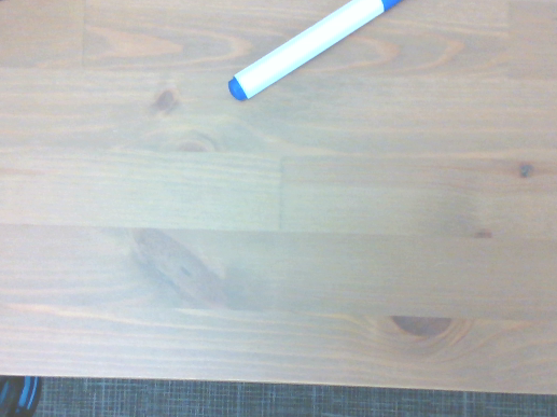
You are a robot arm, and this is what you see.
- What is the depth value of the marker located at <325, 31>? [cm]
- Approx. 37.1 cm.
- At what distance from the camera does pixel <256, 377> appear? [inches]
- Approx. 14.7 in.
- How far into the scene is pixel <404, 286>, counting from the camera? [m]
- Approx. 0.376 m.
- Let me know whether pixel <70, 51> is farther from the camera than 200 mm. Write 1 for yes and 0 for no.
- 1
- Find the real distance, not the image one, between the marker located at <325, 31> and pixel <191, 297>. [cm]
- Approx. 17.0 cm.
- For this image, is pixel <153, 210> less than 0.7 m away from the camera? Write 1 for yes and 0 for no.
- 1
